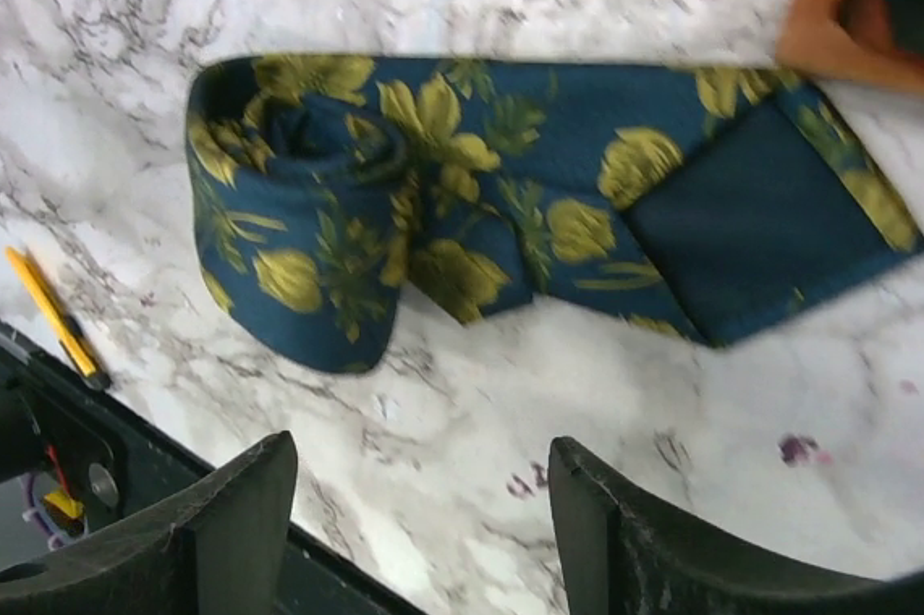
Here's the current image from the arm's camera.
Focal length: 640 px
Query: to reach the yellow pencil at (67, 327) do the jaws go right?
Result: no
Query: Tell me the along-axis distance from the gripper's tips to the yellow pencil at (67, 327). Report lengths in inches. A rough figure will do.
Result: 7 inches
